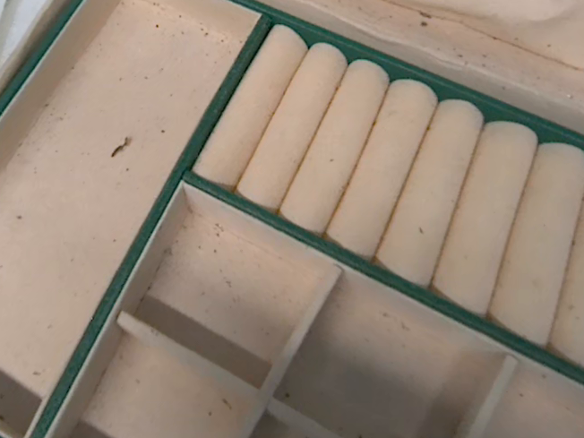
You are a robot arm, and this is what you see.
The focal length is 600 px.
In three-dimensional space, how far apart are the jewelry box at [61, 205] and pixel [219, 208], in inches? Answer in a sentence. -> The distance from the jewelry box at [61, 205] to pixel [219, 208] is 2.1 in.
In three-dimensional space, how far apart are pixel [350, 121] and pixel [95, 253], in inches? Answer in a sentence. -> The distance from pixel [350, 121] to pixel [95, 253] is 3.7 in.
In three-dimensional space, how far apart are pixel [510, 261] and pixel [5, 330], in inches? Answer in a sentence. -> The distance from pixel [510, 261] to pixel [5, 330] is 6.0 in.
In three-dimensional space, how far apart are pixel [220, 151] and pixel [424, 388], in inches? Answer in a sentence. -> The distance from pixel [220, 151] to pixel [424, 388] is 3.4 in.
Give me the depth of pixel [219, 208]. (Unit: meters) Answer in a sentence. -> In this image, the depth of pixel [219, 208] is roughly 0.189 m.
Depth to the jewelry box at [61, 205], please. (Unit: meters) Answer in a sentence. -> The camera sees the jewelry box at [61, 205] at a depth of 0.194 m.
